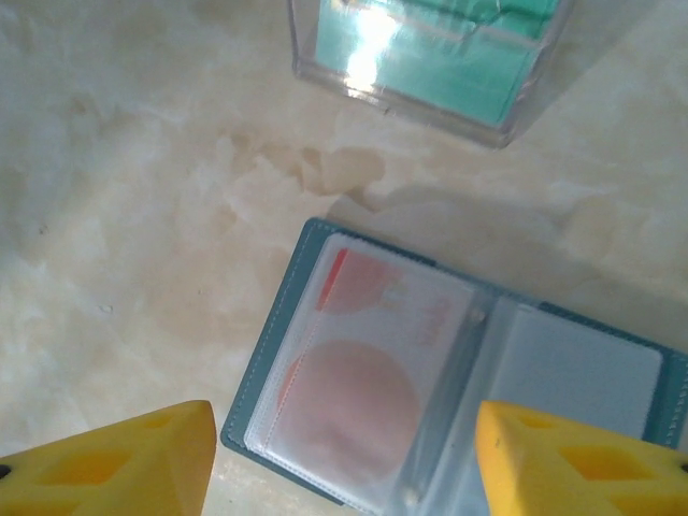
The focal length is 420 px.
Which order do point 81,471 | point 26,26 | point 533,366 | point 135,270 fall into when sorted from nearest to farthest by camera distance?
point 81,471 < point 533,366 < point 135,270 < point 26,26

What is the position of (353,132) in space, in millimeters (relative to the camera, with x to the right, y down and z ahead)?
(4, -59, 194)

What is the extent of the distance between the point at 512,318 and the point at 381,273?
5.3 centimetres

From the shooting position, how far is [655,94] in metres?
0.174

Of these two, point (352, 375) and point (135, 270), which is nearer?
point (352, 375)

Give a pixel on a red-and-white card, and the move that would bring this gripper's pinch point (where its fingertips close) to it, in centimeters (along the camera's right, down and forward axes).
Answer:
(349,375), offset (0.2, 0.9, 7.1)

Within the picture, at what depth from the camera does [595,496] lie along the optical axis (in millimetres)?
56

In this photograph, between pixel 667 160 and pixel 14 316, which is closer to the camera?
pixel 667 160

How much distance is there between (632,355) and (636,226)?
52 mm

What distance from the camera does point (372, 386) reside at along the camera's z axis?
0.532 feet

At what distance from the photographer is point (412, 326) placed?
0.536 feet

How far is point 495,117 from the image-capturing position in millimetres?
170

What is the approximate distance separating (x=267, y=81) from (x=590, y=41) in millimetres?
147

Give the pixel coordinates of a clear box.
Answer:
(454, 77)

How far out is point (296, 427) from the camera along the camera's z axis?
0.165 meters

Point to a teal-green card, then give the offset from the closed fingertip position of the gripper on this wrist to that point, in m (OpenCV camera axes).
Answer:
(441, 54), offset (0.037, -0.117, 0.071)

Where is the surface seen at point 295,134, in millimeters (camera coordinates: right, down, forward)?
(-23, -60, 198)

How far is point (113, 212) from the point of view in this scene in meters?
0.208

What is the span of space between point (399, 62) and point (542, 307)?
4.51 inches

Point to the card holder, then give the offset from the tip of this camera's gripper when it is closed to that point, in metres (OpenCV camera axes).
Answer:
(461,392), offset (0.044, 0.014, 0.066)

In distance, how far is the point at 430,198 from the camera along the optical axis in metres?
0.183
